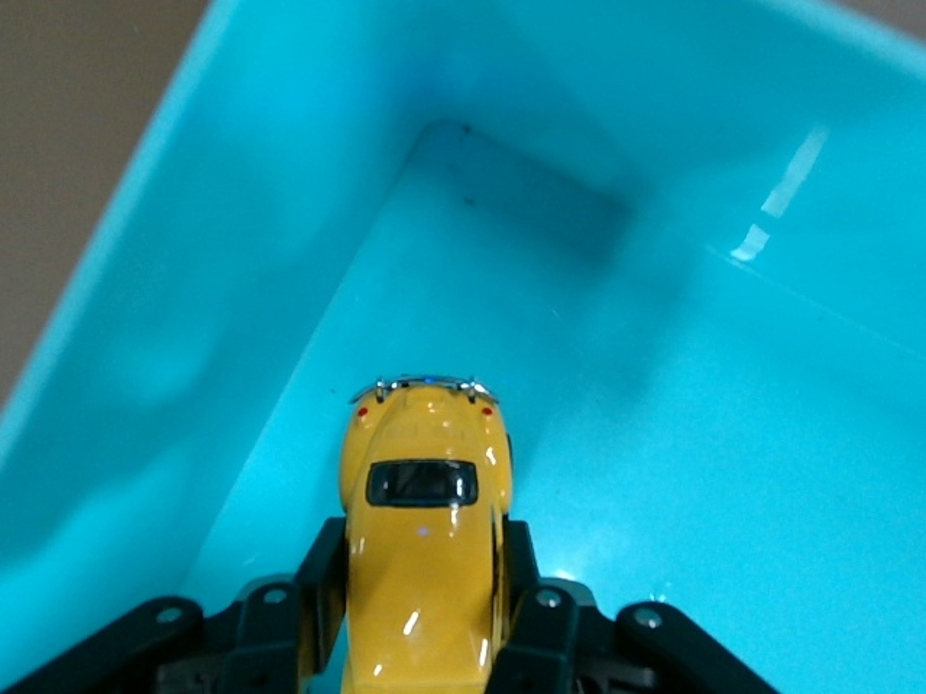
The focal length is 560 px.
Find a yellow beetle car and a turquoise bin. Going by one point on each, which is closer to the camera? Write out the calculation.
Yellow beetle car: pixel (426, 459), depth: about 13.2 cm
Turquoise bin: pixel (641, 216), depth: about 19.0 cm
Compare the depths: 13.2 < 19.0
Closer: yellow beetle car
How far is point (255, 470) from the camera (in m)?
0.20
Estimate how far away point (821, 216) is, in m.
0.14
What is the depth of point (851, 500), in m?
0.18
